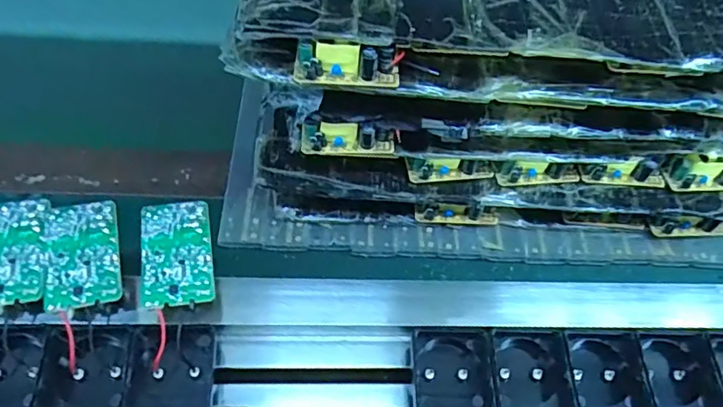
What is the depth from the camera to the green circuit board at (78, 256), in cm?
29.8
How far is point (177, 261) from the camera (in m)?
0.299
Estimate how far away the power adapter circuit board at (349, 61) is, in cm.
32.2
